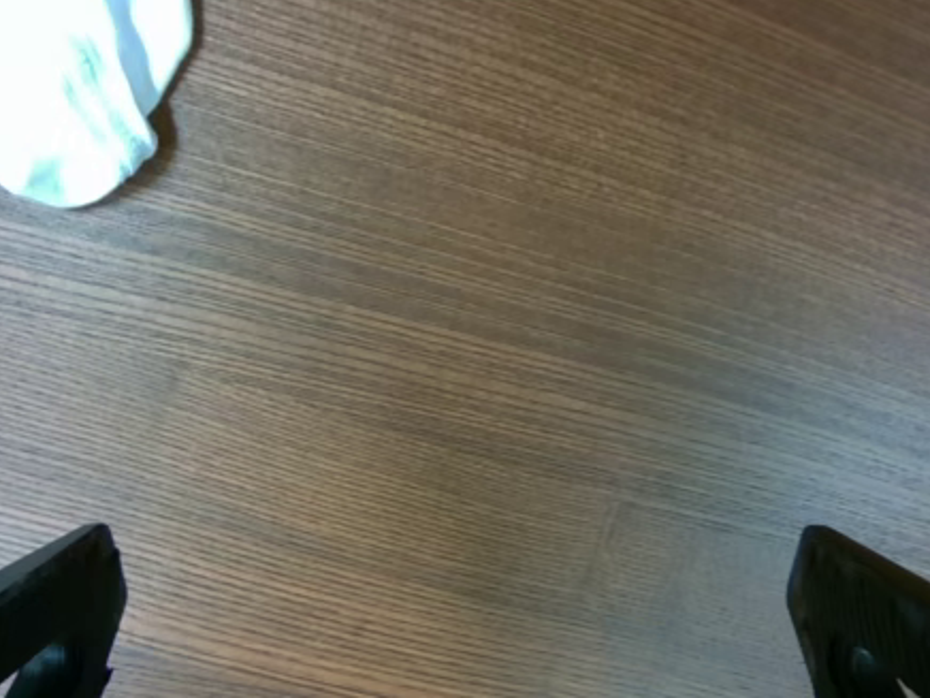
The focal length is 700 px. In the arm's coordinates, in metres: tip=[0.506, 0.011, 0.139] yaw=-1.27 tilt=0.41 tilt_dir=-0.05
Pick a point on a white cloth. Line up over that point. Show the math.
White cloth: pixel (26, 18)
Where the gripper would land: (395, 380)
Error right in the picture ~ -0.111 m
Error up in the picture ~ 0.113 m
Picture right, in the arm's axes = (cos(yaw), sin(yaw)) = (cos(-1.27), sin(-1.27)) = (0.296, -0.955)
Picture up, in the arm's axes = (-sin(yaw), cos(yaw)) = (0.955, 0.296)
Move = error right * picture right + error up * picture up = -0.111 * (0.296, -0.955) + 0.113 * (0.955, 0.296) = (0.075, 0.139) m
New position = tip + move = (0.506, 0.011) + (0.075, 0.139) = (0.581, 0.150) m
Length of the move = sqrt(0.075**2 + 0.139**2) = 0.158 m
Lined up already (within 0.02 m)? 0.158 >= 0.02, so no
